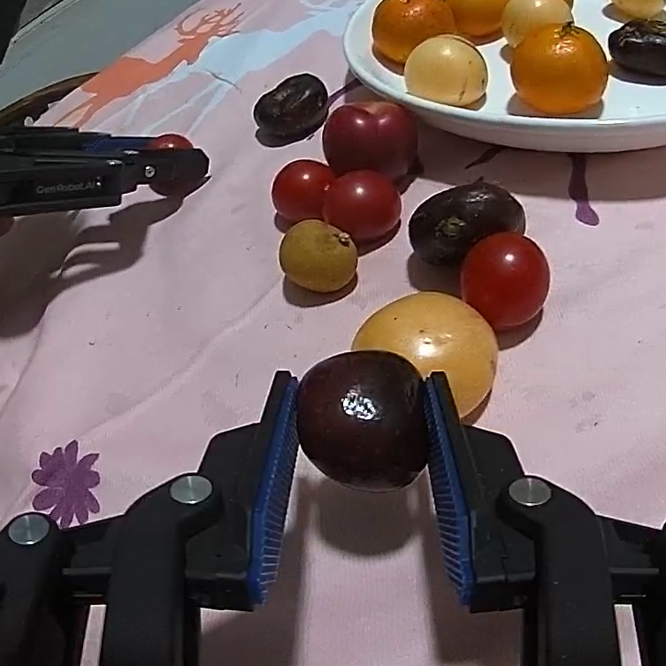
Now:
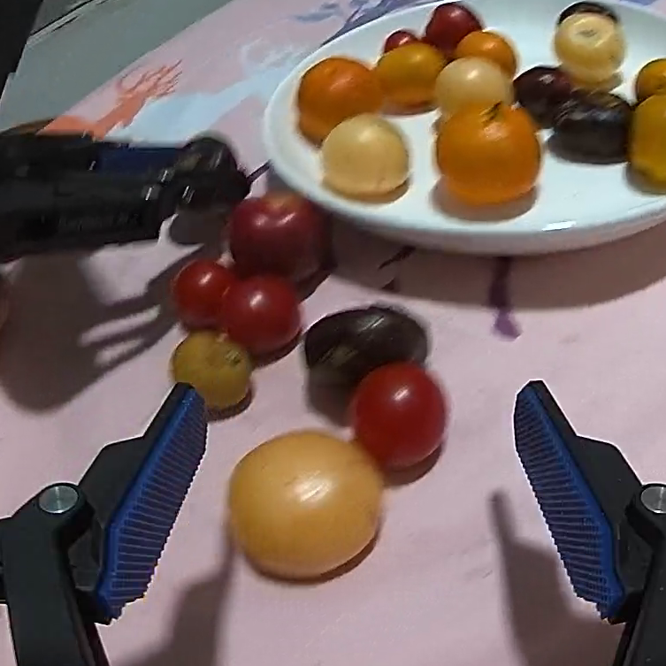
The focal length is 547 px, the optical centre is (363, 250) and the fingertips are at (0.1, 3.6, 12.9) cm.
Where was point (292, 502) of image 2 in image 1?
[424, 349]
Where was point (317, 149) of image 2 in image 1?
[397, 68]
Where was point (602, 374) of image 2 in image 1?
out of view
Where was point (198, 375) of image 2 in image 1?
[309, 258]
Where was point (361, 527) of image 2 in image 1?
[484, 376]
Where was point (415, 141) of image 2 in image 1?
[488, 62]
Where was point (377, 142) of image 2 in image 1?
[459, 57]
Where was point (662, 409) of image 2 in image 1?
out of view
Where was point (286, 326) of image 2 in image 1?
[387, 215]
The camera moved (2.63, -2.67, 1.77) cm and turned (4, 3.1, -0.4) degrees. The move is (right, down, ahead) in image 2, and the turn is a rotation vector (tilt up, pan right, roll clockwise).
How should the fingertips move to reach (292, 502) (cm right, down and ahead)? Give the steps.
Same point in image 1: (424, 349)
Lens distortion: too large to triangulate
Depth by eye ≈ 12.7 cm
Right of the camera ≈ -1.8 cm
Down from the camera ≈ 6.4 cm
Offset = (right, down, depth) - fingertips = (-1.8, 6.4, 12.7) - (0.1, 3.6, 12.9) = (-1.9, 2.8, -0.2) cm
Between the fingers? no
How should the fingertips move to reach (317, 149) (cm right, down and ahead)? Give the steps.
Same point in image 1: (397, 68)
Lens distortion: small
With the camera's turn undone = (397, 68) rotated by (-4, -3.1, 0.4) degrees = (368, 110)
Parallax in x = 368 - 317 = 51 px
Pixels from centre = 368 - 363 = 5 px
Depth = (focal length · move right - pixels from centre · move ahead) / parallax = (547 · 2.63 - 5 · 1.77) / 51 = (1438.61 - 8.85) / 51 = 1429.76 / 51 = 28.0 cm
Right of the camera = (x - centre x) · depth / focal length = (317 - 363) · 28.0 / 547 = -2.4 cm
Down from the camera = (y - centre y) · depth / focal length = (149 - 250) · 28.0 / 547 = -5.2 cm
Offset = (right, down, depth) - fingertips = (-2.4, -5.2, 28.0) - (0.1, 3.6, 12.9) = (-2.5, -8.8, 15.1) cm
Between the fingers? no
